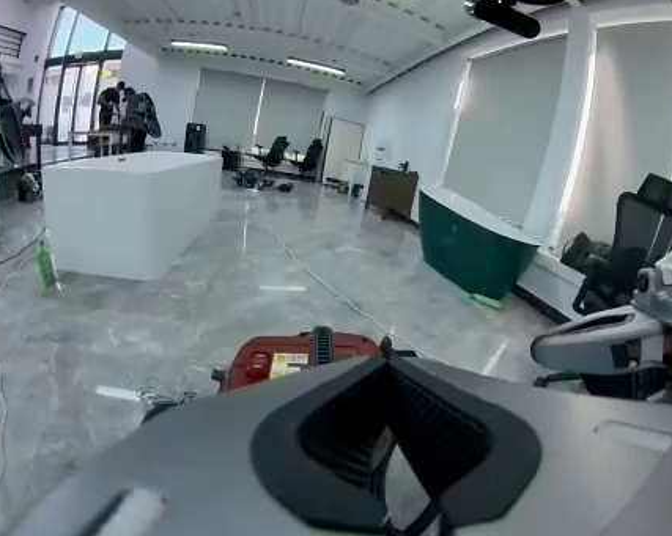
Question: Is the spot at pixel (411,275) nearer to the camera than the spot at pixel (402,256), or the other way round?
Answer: Pretty sure it's the spot at pixel (411,275).

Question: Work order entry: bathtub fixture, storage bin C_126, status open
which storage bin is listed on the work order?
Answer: Bin C_126

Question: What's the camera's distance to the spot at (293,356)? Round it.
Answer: 0.4 m from the camera.

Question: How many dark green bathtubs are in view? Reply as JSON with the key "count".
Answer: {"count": 1}

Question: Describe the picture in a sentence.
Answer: A wide-angle view of a bright room with a glossy grey floor, a white tub, a dark green tub, office chairs, cables on the floor, and part of a grey and black device in the foreground.

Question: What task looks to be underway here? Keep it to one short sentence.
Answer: It's not clear from this frame; the gripper isn't visibly holding or working on anything.

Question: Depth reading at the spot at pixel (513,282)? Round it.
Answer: I'd say 1.5 m.

